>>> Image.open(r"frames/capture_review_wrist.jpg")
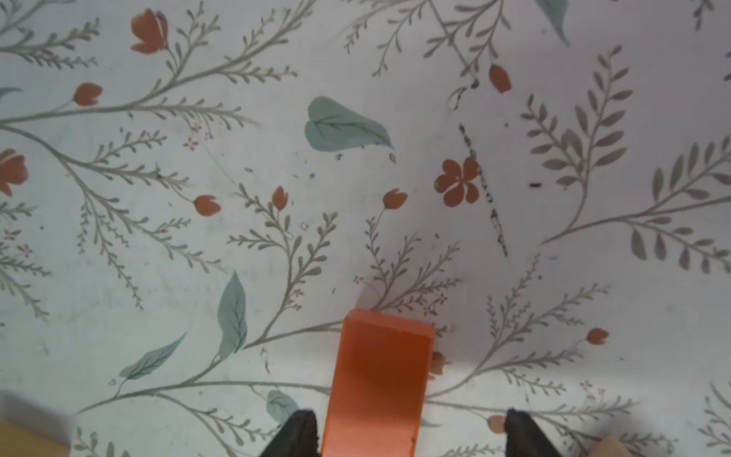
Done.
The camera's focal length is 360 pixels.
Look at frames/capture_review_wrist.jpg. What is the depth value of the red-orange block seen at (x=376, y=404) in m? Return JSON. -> {"result_m": 0.104}
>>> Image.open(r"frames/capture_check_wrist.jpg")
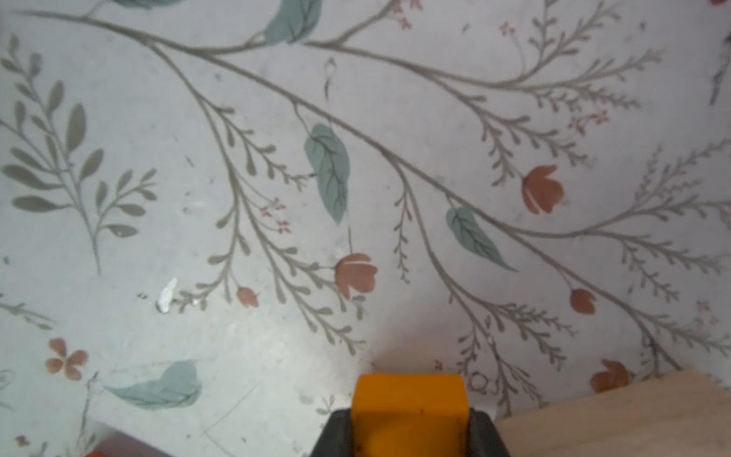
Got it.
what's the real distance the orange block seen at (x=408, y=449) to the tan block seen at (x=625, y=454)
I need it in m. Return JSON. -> {"result_m": 0.055}
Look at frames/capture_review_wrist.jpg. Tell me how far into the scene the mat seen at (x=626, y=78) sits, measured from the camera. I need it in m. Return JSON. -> {"result_m": 0.114}
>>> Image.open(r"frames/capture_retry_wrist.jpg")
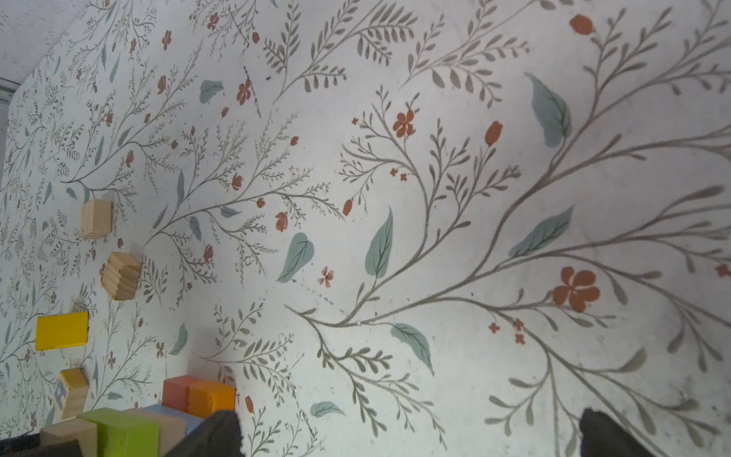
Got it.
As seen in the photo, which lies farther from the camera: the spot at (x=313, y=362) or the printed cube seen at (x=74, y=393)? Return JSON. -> {"result": "printed cube seen at (x=74, y=393)"}
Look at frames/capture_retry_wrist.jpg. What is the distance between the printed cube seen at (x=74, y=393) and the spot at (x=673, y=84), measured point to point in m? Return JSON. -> {"result_m": 0.484}
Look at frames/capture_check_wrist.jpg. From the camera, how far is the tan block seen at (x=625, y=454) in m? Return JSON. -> {"result_m": 0.084}
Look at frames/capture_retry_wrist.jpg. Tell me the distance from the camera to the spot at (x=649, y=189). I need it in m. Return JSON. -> {"result_m": 0.114}
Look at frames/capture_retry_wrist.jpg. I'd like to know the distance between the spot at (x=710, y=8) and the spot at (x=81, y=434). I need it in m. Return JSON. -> {"result_m": 0.314}
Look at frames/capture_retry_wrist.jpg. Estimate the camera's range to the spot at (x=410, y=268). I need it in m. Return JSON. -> {"result_m": 0.171}
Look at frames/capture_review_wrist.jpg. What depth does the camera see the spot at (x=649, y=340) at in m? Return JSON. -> {"result_m": 0.112}
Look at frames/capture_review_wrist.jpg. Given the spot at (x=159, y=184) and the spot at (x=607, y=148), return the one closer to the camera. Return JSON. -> {"result": "spot at (x=607, y=148)"}
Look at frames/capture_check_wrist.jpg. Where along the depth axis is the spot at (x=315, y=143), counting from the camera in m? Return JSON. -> {"result_m": 0.094}
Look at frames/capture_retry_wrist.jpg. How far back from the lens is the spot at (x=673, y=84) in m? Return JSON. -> {"result_m": 0.112}
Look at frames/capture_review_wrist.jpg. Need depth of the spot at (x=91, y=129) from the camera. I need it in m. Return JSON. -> {"result_m": 0.151}
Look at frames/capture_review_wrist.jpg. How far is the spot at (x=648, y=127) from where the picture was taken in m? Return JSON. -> {"result_m": 0.112}
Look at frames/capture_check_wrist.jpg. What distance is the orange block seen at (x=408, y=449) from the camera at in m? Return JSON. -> {"result_m": 0.087}
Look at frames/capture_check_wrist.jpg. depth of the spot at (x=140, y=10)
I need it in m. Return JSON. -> {"result_m": 0.094}
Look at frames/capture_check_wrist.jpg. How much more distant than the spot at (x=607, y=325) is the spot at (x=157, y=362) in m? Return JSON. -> {"result_m": 0.021}
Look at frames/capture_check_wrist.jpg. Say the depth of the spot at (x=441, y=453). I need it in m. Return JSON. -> {"result_m": 0.086}
